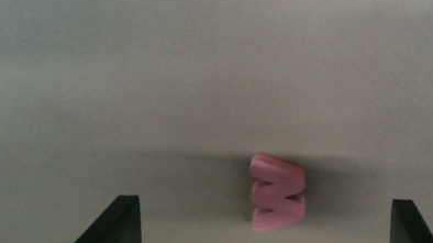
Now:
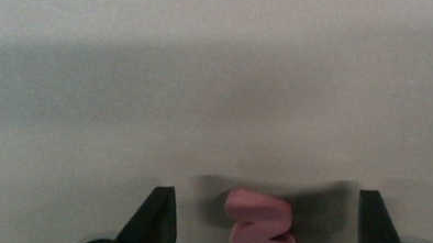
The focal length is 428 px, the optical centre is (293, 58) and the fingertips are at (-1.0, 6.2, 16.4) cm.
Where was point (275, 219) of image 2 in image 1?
[291, 181]
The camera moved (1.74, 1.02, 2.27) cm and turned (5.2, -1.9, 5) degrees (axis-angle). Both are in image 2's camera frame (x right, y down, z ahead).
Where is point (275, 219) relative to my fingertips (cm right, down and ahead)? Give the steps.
In image 1: (291, 181)
Lens distortion: small
Without the rotation = (291, 181) rotated by (-5.2, 1.9, -5) degrees = (318, 223)
Shift in x = 318 - 275 = 43 px
Pixels from centre = 318 - 293 = 25 px
Depth = (focal length · move right - pixels from centre · move ahead) / shift = (428 · 1.74 - 25 · 2.27) / 43 = (744.72 - 56.75) / 43 = 687.97 / 43 = 16.0 cm
Right of the camera = (x - centre x) · depth / focal length = (275 - 293) · 16.0 / 428 = -0.7 cm
Down from the camera = (y - centre y) · depth / focal length = (219 - 58) · 16.0 / 428 = 6.0 cm
From the fingertips = (right, down, depth) - fingertips = (-0.7, 6.0, 16.0) - (-1.0, 6.2, 16.4) = (0.3, -0.2, -0.4) cm
Between the fingers? yes
